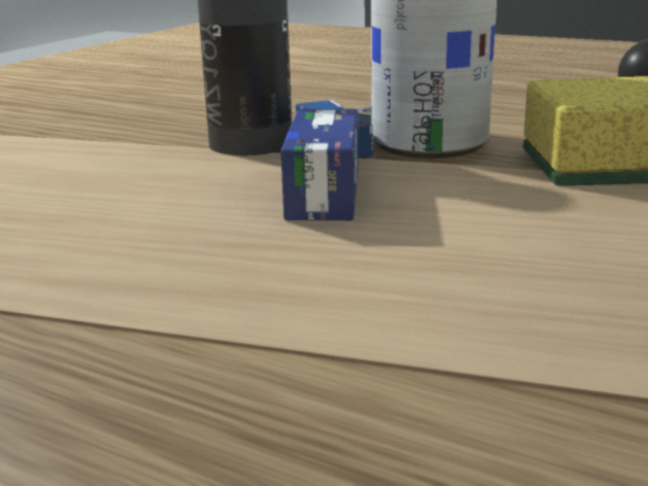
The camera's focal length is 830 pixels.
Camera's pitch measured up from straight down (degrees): 67
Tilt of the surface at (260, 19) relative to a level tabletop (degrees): 90
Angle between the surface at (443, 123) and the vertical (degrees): 0
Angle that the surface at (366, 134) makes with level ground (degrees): 90
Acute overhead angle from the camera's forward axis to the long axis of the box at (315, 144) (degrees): 4
